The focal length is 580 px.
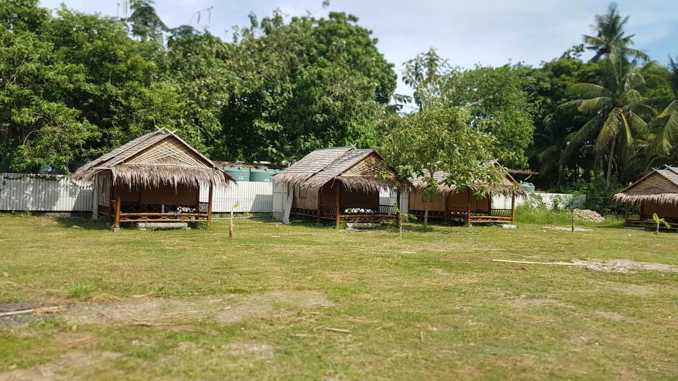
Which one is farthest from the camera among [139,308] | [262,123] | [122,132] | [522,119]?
[522,119]

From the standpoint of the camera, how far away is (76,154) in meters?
22.3

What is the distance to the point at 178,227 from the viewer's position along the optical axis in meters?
18.2

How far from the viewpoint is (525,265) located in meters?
11.4

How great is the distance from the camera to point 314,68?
30.6 m

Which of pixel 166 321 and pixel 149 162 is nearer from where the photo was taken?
pixel 166 321

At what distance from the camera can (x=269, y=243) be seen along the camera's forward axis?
14.2 metres

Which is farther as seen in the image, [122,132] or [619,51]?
[619,51]

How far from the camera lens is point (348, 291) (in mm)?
8125

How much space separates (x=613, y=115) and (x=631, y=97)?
1457 millimetres

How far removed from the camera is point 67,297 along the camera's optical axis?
7160mm

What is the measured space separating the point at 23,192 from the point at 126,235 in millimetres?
8529

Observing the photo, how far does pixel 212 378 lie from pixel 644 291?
7.06 m

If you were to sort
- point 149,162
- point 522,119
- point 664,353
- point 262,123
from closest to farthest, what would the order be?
point 664,353, point 149,162, point 262,123, point 522,119

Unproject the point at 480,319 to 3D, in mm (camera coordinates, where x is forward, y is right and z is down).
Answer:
(6660, 1638, 1497)

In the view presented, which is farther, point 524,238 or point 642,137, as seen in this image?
point 642,137

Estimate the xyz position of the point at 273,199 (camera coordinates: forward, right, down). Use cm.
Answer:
(2439, -277, 37)

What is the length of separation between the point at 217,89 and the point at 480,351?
80.2ft

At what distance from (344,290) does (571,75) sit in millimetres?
37607

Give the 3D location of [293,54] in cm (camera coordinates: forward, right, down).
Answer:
(3234, -257, -763)

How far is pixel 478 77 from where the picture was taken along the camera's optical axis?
3766cm

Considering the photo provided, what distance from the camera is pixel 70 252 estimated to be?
11.6 m

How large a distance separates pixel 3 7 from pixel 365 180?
1523 cm
